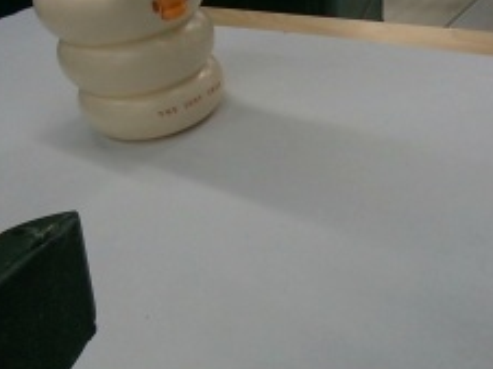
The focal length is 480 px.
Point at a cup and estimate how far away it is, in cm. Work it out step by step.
Position in the image: (138, 57)
Edge pixels: (57, 56), (214, 56)
Apparent span = 214 − 57 = 157 px
Physical span ≈ 9.8 cm
Distance from the camera = focal length × physical span ÷ apparent span = 480 × 9.8 ÷ 157 = 30.0 cm
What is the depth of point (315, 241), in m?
0.230
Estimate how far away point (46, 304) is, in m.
0.076
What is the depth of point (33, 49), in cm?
49.4
